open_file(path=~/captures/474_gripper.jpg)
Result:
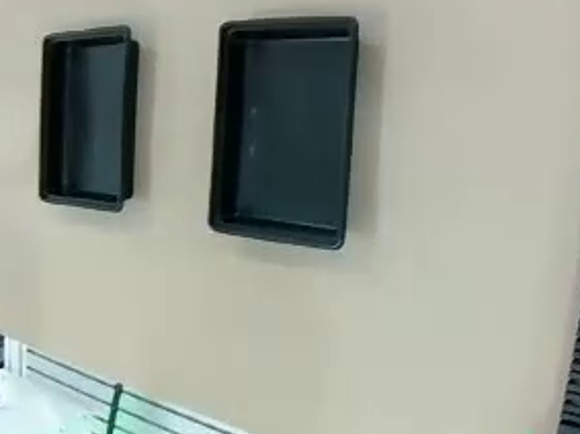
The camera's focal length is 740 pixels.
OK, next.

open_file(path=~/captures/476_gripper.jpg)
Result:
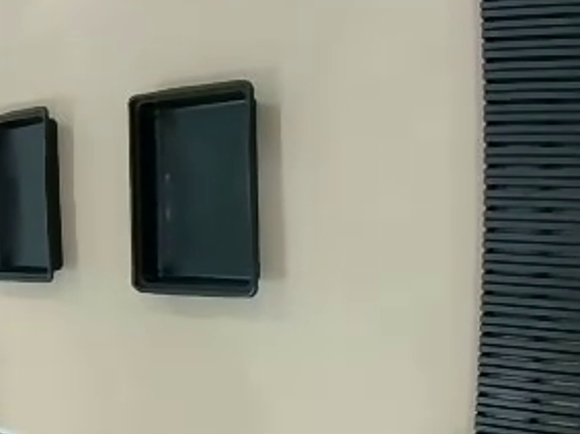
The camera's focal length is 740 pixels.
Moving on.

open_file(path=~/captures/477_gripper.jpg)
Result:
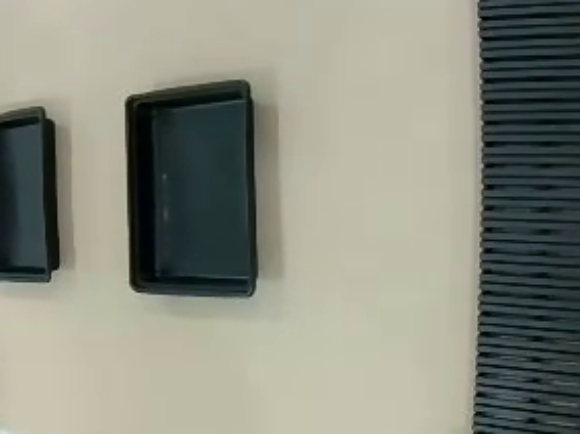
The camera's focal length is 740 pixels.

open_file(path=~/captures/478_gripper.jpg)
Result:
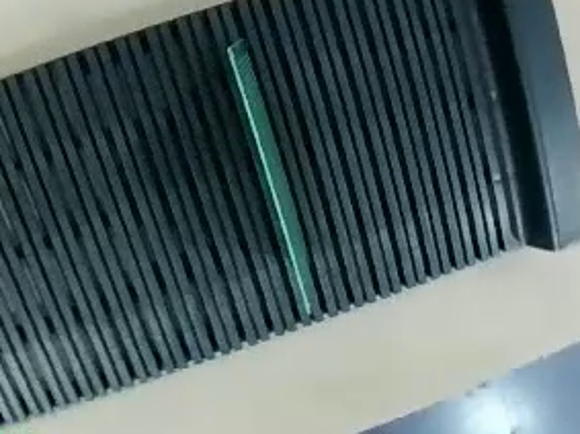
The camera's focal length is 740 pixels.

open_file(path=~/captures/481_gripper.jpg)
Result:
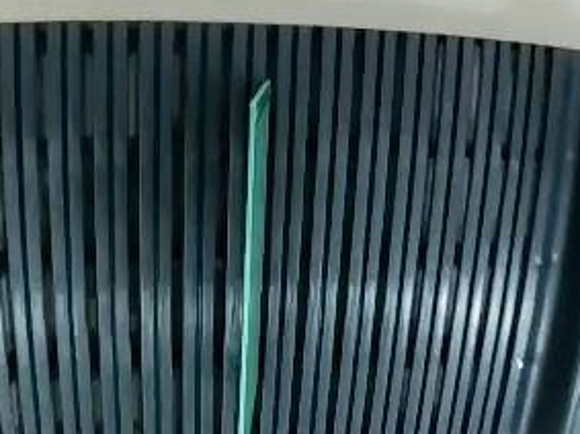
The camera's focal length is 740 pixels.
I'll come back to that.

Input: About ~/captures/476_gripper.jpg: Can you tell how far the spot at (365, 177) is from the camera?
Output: 60.8 cm
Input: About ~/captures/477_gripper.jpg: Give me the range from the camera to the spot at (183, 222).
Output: 69.4 cm
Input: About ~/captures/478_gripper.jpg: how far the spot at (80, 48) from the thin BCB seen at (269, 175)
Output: 11.8 cm
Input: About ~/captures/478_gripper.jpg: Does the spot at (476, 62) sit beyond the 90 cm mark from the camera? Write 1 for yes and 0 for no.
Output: 0
